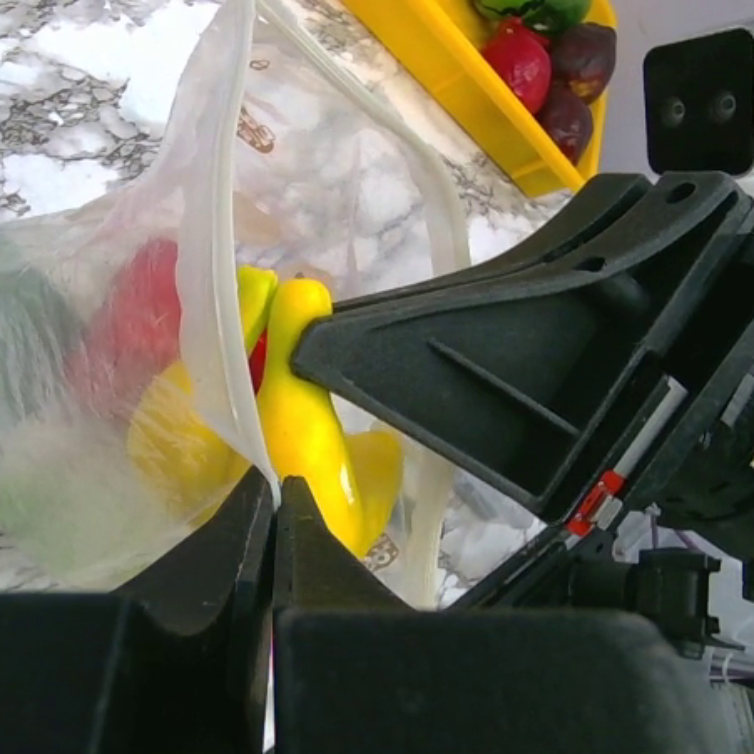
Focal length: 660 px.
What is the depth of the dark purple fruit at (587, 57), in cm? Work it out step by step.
Physical size ≈ 6.2 cm
Edges: (560, 37), (611, 74)
Size in the image = √((611 - 560)² + (74 - 37)²) = 63 px
Distance from the camera = focal length × physical size / size in the image = 660 × 6.2 / 63 = 65.0 cm
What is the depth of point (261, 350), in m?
0.164
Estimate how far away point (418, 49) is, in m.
0.532
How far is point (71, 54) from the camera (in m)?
0.372
